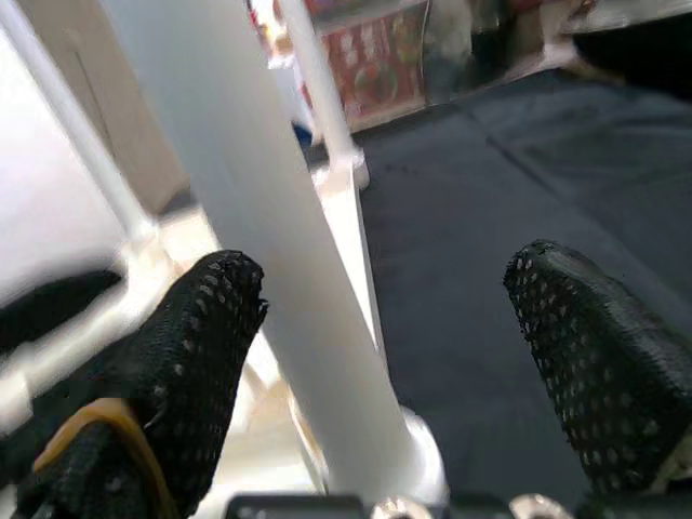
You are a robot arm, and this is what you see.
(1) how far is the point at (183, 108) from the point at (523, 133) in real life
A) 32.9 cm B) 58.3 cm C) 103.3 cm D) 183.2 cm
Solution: B
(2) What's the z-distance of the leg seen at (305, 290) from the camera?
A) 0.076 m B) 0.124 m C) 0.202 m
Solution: B
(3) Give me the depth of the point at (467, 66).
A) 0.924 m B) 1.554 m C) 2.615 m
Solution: A
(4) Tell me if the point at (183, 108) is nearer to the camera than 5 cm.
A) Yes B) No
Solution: B
